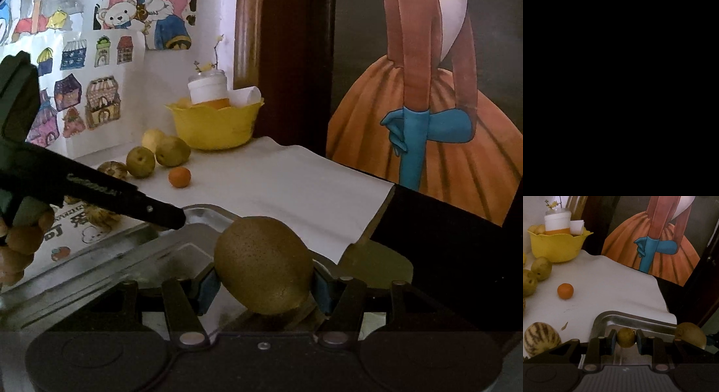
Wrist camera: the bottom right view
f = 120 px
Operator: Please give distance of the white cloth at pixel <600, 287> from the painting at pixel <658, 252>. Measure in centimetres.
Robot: ~50.6 centimetres
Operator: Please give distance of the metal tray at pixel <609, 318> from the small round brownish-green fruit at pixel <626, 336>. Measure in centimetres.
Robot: ~9.0 centimetres
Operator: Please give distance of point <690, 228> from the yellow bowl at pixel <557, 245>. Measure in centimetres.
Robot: ~69.2 centimetres
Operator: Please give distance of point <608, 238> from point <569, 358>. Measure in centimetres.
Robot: ~66.7 centimetres
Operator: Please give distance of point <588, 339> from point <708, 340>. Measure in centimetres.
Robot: ~20.9 centimetres
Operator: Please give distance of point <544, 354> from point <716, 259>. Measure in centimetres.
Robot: ~93.8 centimetres
